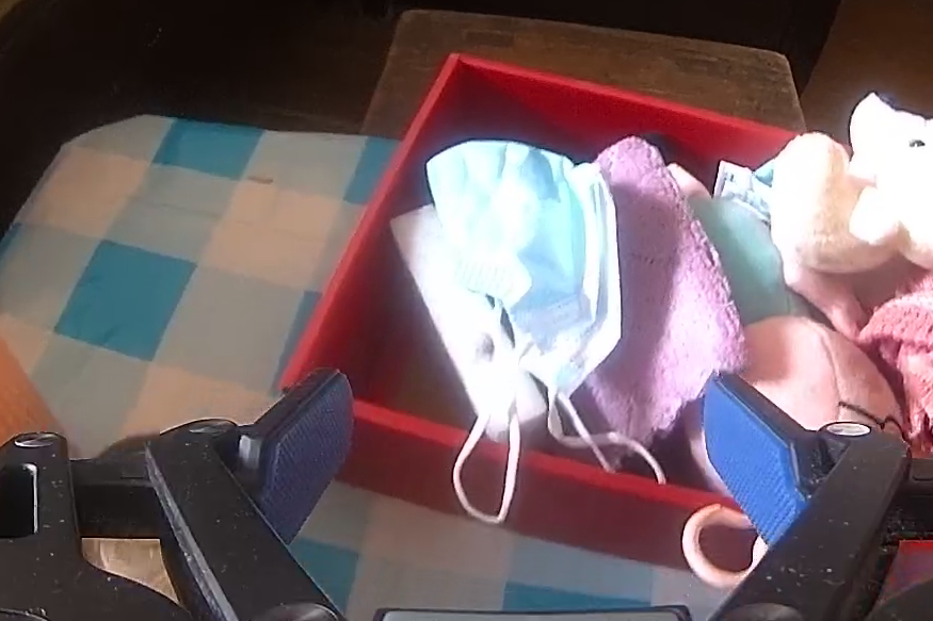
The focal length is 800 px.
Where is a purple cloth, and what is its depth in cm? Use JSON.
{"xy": [680, 315], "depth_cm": 25.5}
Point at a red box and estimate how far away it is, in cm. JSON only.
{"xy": [372, 330], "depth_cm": 29.4}
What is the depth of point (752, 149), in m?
0.345
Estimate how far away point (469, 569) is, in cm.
26.9
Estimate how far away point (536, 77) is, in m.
0.352
